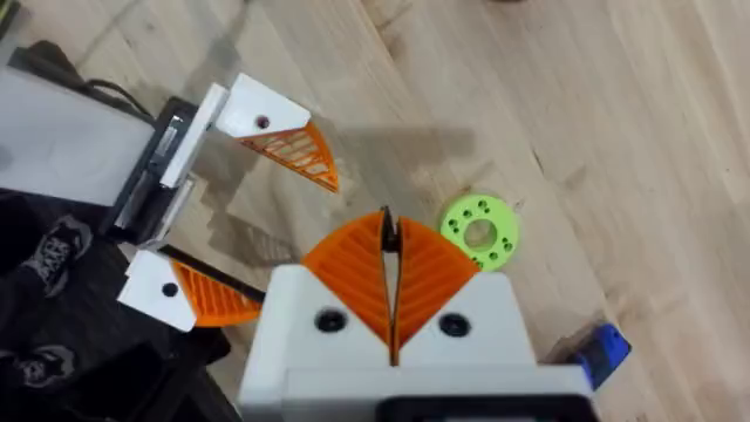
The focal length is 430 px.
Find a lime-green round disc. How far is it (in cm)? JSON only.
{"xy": [472, 209], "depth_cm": 46.4}
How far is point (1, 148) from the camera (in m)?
0.18
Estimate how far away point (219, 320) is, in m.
0.29
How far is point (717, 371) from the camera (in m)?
0.55
